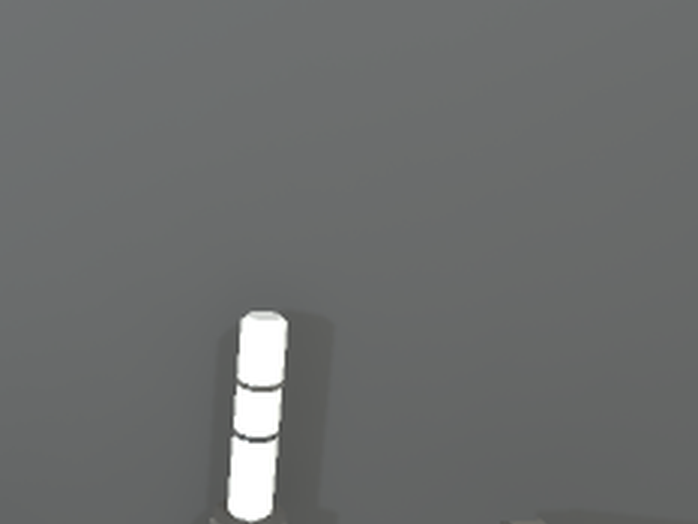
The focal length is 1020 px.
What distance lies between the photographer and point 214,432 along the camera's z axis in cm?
15.0

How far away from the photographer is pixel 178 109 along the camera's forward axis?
137 mm

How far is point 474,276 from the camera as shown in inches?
5.75

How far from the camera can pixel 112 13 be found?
13.3 cm

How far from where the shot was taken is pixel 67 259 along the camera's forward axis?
0.464 ft

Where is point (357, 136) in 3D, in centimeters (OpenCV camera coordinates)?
(0.1, -1.7, 14.0)

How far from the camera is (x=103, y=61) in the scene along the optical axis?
0.442 feet

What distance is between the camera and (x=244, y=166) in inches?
5.50

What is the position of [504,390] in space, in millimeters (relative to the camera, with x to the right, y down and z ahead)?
(23, 19, 151)

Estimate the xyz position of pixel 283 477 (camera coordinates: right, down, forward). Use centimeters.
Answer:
(-1.0, 3.2, 15.2)

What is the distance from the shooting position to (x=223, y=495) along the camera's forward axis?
0.499ft

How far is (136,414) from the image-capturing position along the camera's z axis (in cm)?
14.8
